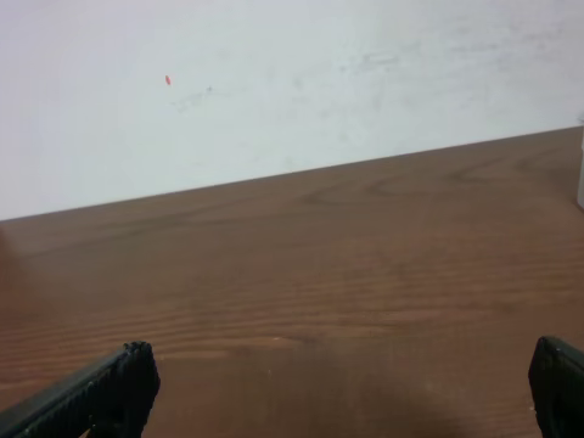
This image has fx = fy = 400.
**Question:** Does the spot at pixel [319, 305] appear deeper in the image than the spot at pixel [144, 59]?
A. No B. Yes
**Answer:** A

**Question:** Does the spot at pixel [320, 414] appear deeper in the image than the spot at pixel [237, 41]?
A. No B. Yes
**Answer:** A

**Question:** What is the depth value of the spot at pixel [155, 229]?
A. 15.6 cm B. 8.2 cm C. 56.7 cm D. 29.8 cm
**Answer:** C

